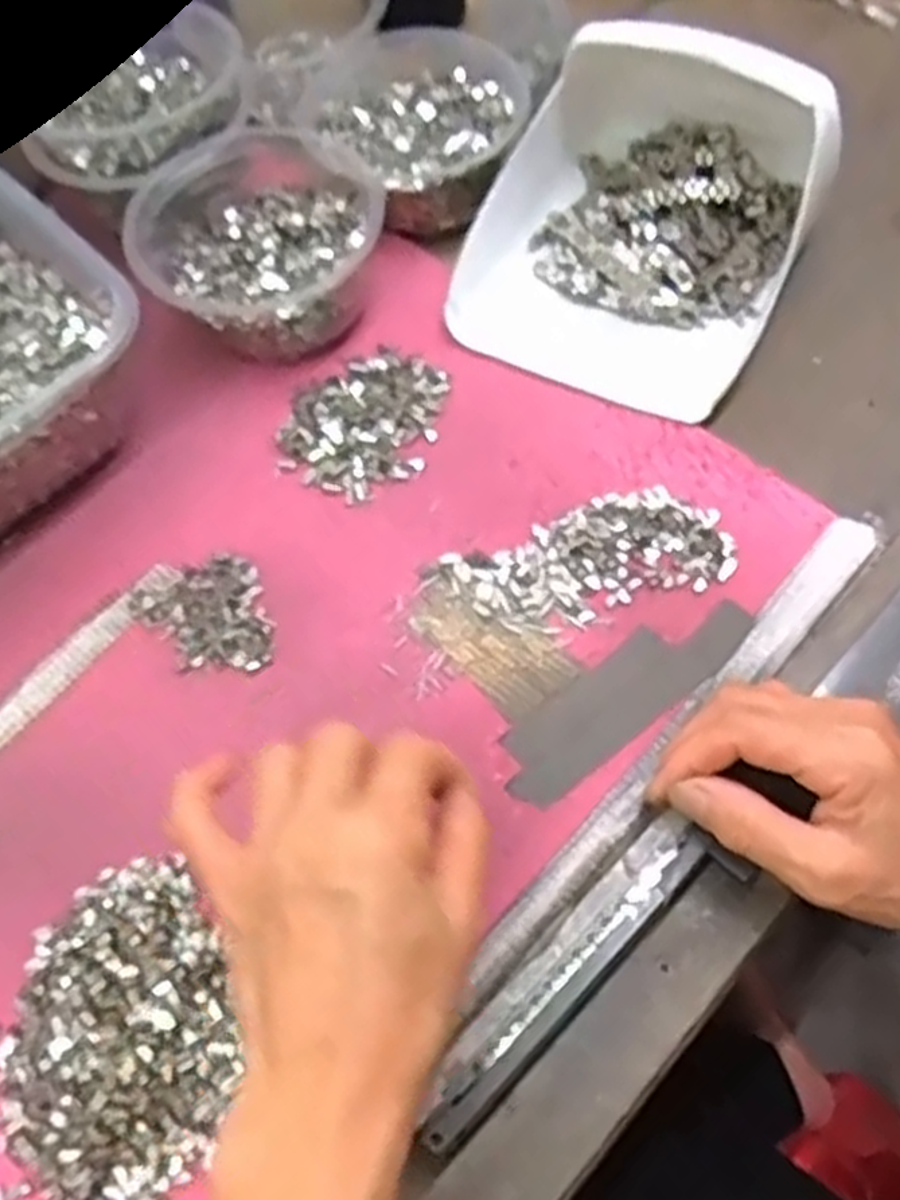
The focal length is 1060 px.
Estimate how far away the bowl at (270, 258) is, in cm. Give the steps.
Opposite edges: (122, 230), (382, 230)
Physical size ≈ 12.7 cm
Size in the image = 382 − 122 = 260 px
Depth = focal length × physical size ÷ size in the image = 1060 × 12.7 ÷ 260 = 51.8 cm
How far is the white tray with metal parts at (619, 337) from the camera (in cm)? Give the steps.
Opposite edges: (741, 38), (570, 387)
Physical size ≈ 19.0 cm
Size in the image = √((741 − 570)² + (387 − 38)²) = 389 px
Depth = focal length × physical size ÷ size in the image = 1060 × 19.0 ÷ 389 = 51.8 cm
